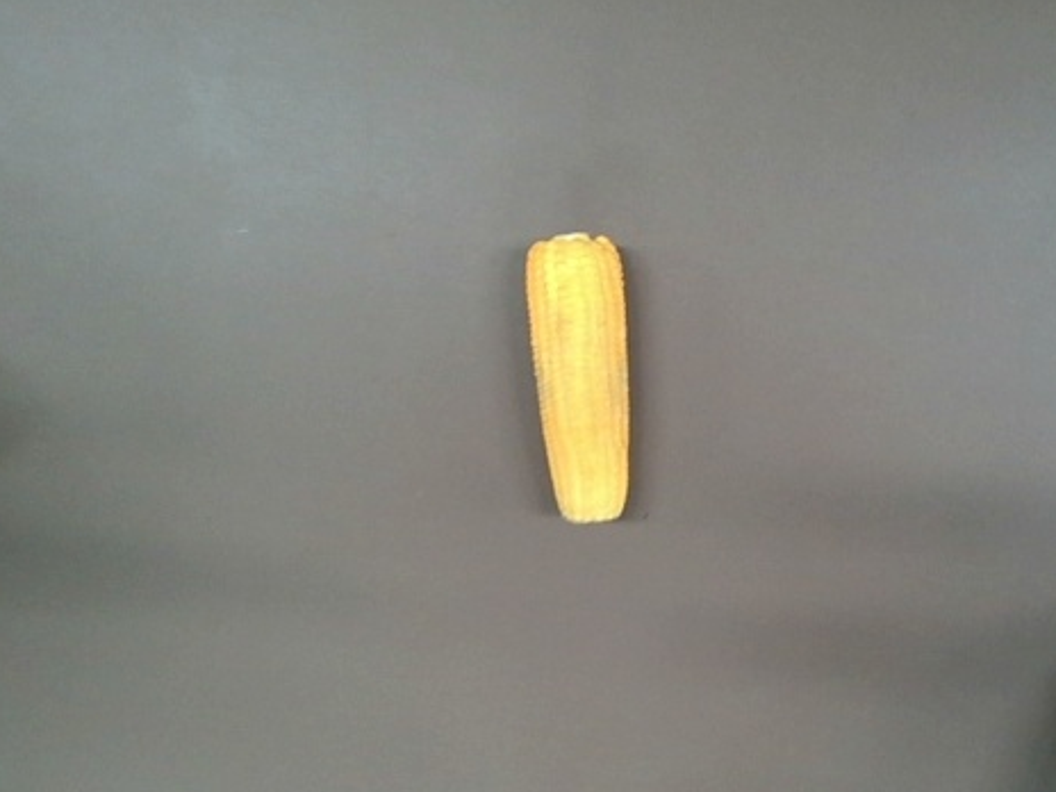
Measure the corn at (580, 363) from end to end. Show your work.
Actual size ≈ 15.3 cm
Edges: (570, 234), (594, 522)
Apparent size = √((594 - 570)² + (522 - 234)²) = 289 px
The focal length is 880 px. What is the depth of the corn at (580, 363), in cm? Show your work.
Distance from the camera = focal length · actual size / apparent size = 880 · 15.3 / 289 = 46.6 cm
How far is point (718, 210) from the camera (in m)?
0.481
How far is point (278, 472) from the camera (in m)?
0.513
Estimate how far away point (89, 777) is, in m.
0.559
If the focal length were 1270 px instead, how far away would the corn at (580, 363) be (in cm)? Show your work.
Distance from the camera = focal length · actual size / apparent size = 1270 · 15.3 / 289 = 67.2 cm
